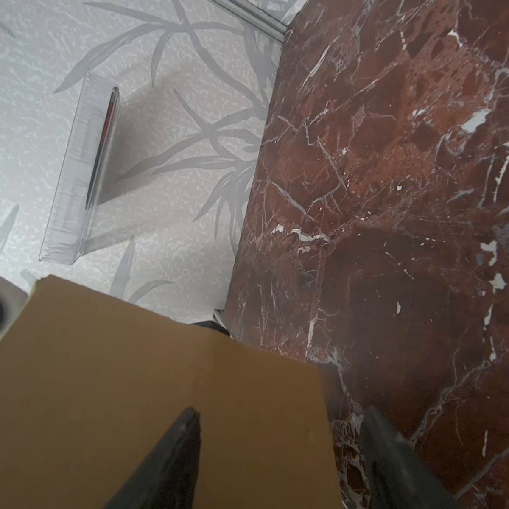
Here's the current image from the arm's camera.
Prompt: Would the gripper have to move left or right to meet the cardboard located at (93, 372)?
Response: Left, as far as I can tell.

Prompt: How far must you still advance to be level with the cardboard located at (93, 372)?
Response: Estimated 16 millimeters.

